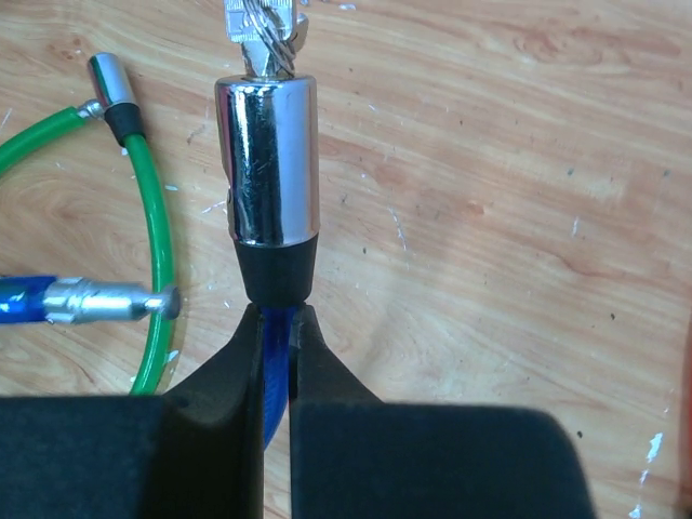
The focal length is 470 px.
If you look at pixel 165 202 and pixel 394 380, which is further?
pixel 165 202

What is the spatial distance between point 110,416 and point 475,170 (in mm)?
253

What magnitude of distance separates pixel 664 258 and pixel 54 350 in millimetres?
342

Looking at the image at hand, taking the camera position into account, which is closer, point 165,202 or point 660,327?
point 660,327

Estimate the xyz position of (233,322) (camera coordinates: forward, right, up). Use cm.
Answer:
(26.1, -6.5, -3.6)

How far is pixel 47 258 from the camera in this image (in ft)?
0.899

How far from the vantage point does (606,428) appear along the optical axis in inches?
9.48

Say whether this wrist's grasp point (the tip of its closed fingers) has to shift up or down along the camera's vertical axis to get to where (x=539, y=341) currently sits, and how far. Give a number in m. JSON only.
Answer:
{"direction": "down", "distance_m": 0.023}

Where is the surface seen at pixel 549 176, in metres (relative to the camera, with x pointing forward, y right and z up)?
(0.258, 0.108, 0.044)

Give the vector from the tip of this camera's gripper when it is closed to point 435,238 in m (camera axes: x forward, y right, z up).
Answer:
(0.110, 0.067, 0.030)

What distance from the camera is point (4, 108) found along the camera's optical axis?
0.289 m

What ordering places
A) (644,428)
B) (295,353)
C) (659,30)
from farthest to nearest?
(659,30) > (644,428) > (295,353)

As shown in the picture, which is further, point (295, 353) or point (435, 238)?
point (435, 238)

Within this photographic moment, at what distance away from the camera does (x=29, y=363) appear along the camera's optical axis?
0.267 meters

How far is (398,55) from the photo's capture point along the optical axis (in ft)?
0.894

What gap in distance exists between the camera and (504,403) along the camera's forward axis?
254mm

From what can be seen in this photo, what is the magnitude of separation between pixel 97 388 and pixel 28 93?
0.200 metres

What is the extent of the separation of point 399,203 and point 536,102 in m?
0.093

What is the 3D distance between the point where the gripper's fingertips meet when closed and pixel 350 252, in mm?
117

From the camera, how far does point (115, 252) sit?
27.1 centimetres

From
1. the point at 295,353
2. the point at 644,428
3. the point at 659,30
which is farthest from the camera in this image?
the point at 659,30

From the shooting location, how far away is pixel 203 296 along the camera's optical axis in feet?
0.865

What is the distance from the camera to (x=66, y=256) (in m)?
0.273

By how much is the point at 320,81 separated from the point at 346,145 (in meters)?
0.043

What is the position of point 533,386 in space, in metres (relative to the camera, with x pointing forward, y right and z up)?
(0.246, 0.095, -0.065)

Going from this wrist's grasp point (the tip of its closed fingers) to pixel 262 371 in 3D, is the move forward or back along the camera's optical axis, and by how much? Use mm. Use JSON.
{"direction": "back", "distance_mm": 58}
